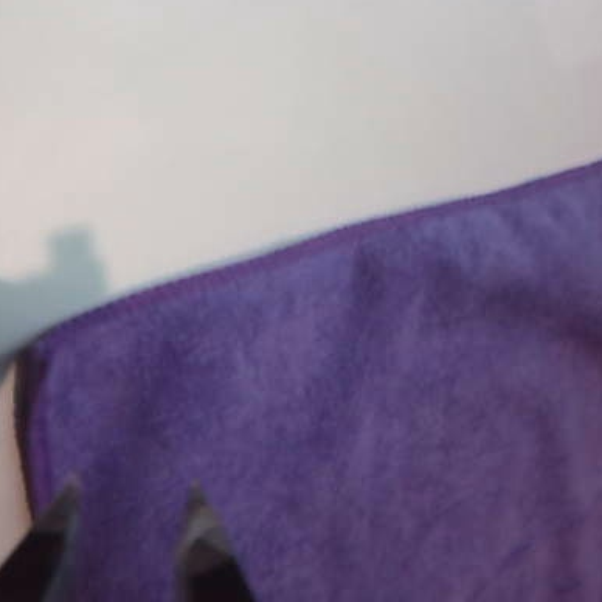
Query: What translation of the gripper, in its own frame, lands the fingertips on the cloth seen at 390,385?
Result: right 6.4 cm, then down 6.1 cm, then forward 9.5 cm
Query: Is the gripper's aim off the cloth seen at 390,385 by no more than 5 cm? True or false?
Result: false
